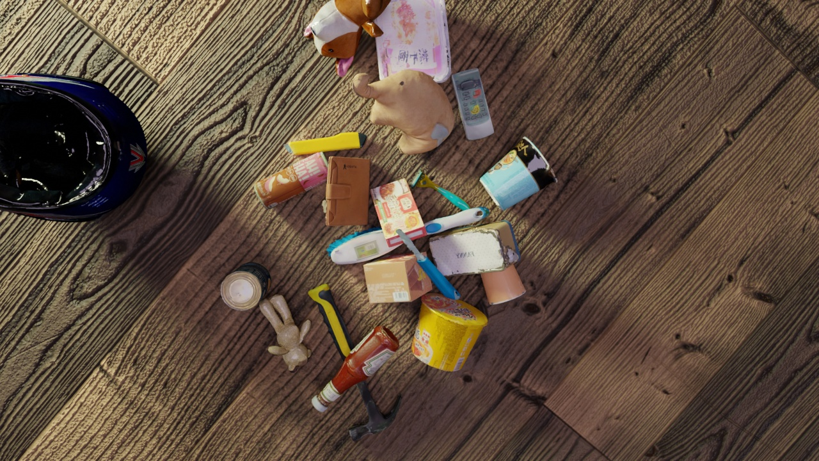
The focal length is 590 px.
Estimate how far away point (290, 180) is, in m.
1.10
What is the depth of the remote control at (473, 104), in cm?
115.6
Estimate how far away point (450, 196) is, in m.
1.15
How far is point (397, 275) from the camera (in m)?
1.09
